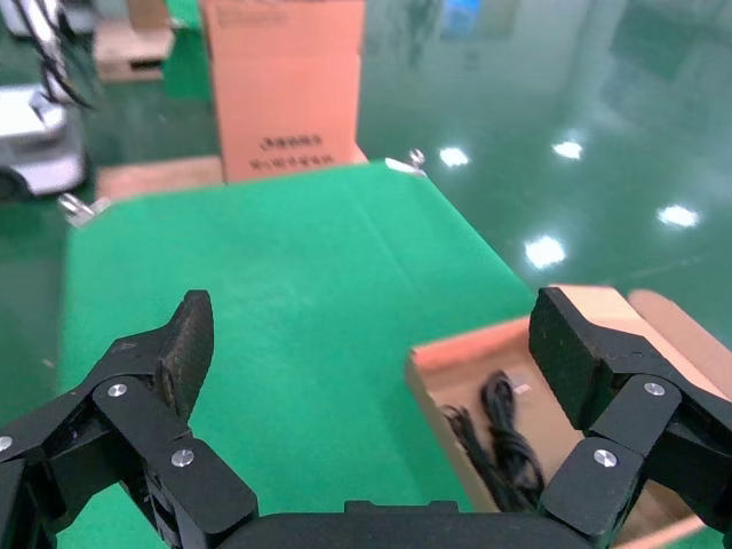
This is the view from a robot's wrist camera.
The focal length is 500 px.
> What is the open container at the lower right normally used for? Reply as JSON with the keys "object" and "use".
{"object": "cardboard box", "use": "holding, storing or shipping items"}
> is the box at (472, 343) closer than 100 cm to the camera
Yep
> Along the viewing direction, how far away is the point at (496, 456), in cm? Tell me briefly.
The depth of the point at (496, 456) is 50.4 cm.
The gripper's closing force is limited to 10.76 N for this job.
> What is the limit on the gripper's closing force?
The closing force is limited to 10.76 N.
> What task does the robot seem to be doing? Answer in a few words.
Packing or unpacking a cable
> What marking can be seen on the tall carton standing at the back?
It has dark printed writing on its side.
